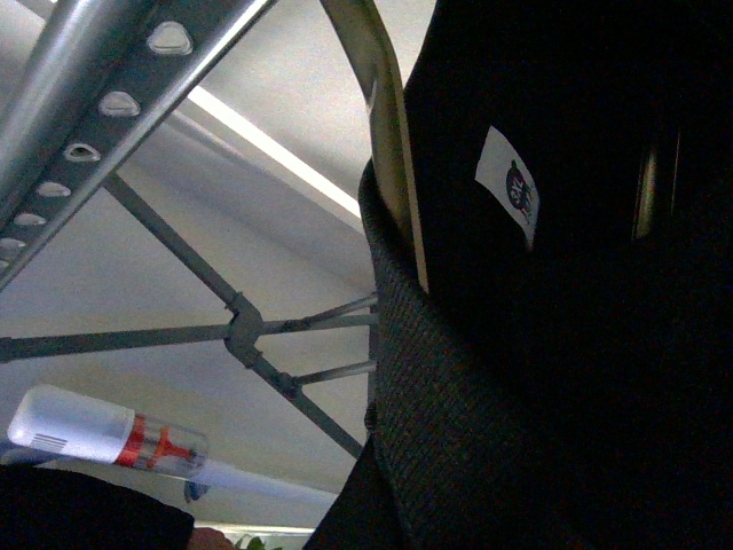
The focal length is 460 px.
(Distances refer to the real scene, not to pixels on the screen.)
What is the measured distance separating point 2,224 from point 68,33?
18.8 cm

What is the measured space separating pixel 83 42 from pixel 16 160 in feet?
0.320

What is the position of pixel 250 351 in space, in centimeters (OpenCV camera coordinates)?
(-28.6, 17.3, 111.7)

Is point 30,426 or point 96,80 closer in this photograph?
point 96,80

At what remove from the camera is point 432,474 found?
61mm

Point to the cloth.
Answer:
(573, 345)

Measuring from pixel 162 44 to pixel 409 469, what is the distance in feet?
0.672

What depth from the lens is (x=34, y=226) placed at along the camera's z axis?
1.080ft

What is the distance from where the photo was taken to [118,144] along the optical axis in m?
0.250

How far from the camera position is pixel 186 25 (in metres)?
0.187

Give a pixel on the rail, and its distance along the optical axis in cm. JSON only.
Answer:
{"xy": [104, 102], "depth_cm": 21.9}

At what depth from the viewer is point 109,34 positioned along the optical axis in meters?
0.177

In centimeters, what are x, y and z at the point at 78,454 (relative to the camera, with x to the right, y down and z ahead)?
(-48.0, 28.9, 75.1)

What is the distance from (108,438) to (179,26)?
780 mm

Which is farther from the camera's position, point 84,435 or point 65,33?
point 84,435

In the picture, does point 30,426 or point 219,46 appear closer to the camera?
point 219,46

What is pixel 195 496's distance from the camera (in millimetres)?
972

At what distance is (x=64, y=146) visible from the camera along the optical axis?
24.5 centimetres

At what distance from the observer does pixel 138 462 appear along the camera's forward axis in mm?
810
